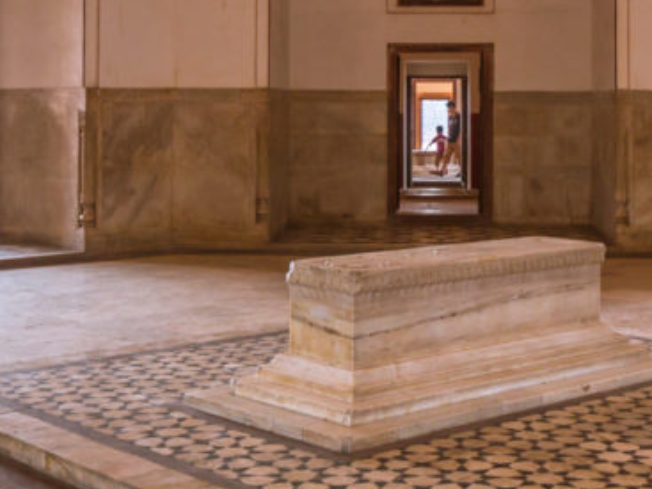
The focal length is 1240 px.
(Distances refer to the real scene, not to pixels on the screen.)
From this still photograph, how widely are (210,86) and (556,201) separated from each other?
3.12 metres

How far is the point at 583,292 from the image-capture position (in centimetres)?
451

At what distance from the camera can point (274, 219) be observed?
9.36m

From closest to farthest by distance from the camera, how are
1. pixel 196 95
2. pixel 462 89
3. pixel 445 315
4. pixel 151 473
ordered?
pixel 151 473, pixel 445 315, pixel 196 95, pixel 462 89

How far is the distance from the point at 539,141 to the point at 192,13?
3103 mm

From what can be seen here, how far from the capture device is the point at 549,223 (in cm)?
1007

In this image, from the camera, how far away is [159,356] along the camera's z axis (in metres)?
5.08

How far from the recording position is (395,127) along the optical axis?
10226mm

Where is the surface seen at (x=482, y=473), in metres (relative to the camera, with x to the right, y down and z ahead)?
(0.43, 0.62, 3.37)

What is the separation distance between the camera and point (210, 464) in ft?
11.4

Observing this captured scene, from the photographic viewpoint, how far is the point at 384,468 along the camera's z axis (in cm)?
344

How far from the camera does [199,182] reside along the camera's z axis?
8901 millimetres

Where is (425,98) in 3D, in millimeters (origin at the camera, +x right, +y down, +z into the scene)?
(1578, -2300, 19348)

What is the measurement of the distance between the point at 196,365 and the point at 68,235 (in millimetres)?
4271

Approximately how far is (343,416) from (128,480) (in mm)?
688

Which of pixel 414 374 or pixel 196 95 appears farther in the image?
pixel 196 95

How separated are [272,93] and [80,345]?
160 inches

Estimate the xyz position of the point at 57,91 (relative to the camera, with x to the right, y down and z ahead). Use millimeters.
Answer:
(-1919, -1103, 8974)

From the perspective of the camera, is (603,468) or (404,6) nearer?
(603,468)

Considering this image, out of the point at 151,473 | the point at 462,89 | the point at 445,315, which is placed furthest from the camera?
the point at 462,89

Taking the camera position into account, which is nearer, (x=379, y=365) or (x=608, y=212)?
(x=379, y=365)

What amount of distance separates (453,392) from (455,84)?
14030 millimetres

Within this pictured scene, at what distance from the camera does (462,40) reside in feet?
33.0
